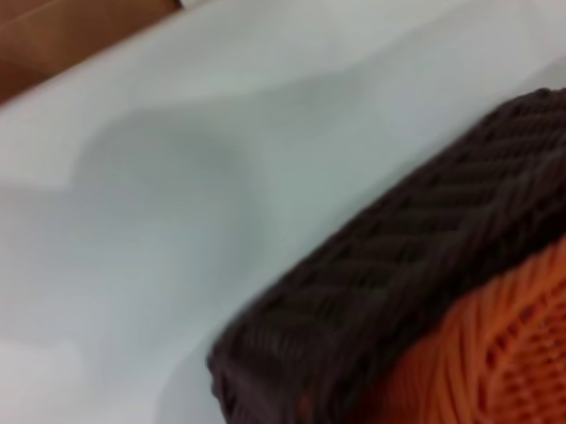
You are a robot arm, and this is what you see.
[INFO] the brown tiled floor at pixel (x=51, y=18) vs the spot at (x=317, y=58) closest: The spot at (x=317, y=58).
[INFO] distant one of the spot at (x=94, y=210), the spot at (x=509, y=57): The spot at (x=509, y=57).
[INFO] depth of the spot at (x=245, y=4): 25.4 centimeters.
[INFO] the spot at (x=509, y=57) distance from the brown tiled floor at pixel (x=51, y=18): 74.5 centimeters.
